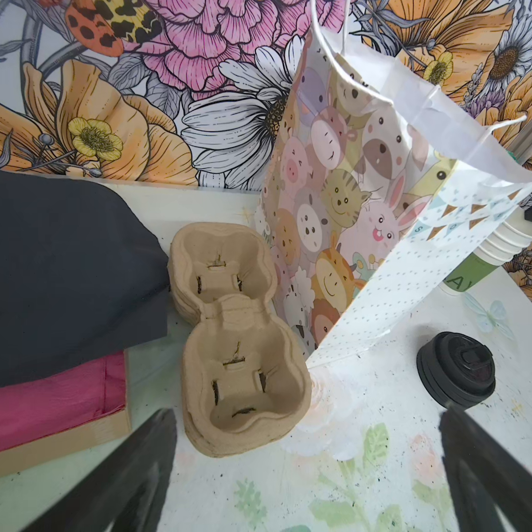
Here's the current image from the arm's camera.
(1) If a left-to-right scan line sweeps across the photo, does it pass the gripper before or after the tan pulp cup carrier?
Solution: After.
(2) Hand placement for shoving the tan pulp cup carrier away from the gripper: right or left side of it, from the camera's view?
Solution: Right.
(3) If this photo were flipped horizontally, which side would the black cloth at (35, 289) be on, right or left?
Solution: Right.
